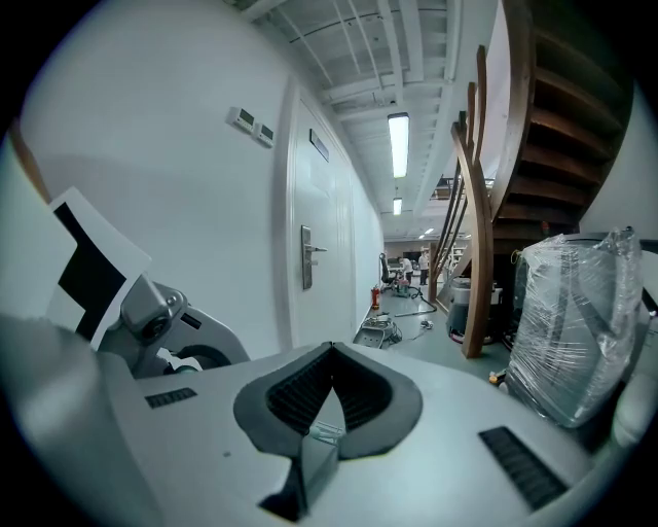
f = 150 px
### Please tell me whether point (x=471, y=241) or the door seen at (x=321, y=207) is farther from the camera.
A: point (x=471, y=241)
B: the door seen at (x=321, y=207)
A

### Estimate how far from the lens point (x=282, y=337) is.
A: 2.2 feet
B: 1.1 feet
A

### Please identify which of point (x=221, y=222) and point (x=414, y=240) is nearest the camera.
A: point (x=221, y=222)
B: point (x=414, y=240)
A

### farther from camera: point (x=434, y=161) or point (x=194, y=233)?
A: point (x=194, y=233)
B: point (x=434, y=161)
B

